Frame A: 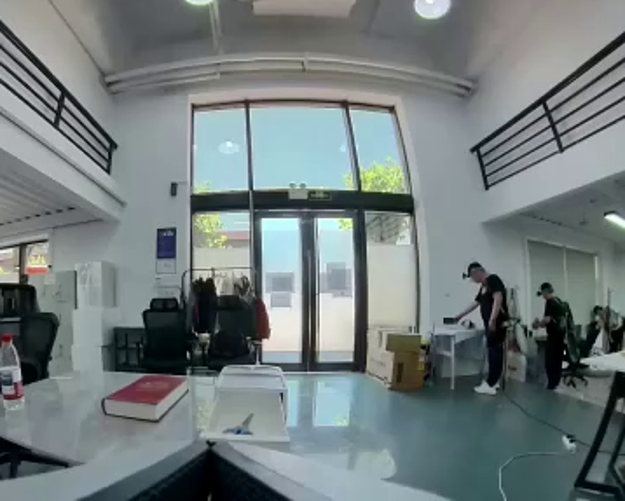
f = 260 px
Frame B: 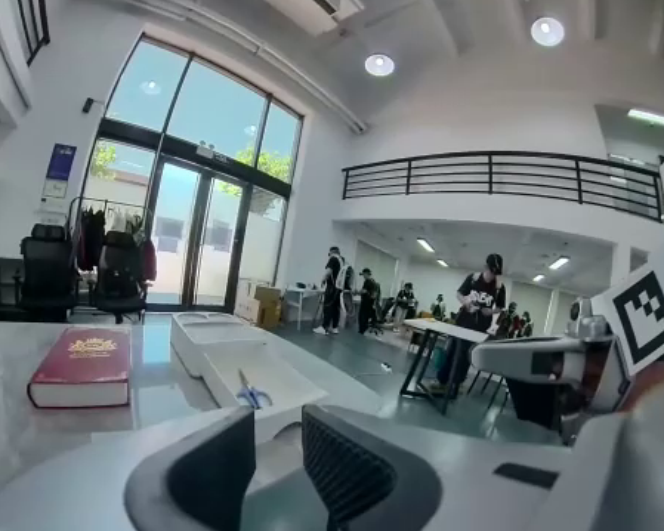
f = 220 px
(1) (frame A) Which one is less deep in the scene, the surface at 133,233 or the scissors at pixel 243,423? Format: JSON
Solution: {"estimate": "scissors at pixel 243,423"}
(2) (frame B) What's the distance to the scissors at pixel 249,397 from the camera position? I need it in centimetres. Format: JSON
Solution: {"estimate_cm": 35}
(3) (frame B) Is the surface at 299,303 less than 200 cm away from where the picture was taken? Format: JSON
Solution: {"estimate": false}
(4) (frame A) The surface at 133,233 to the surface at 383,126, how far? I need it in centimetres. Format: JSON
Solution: {"estimate_cm": 446}
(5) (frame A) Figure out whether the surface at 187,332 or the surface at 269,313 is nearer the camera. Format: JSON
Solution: {"estimate": "surface at 187,332"}
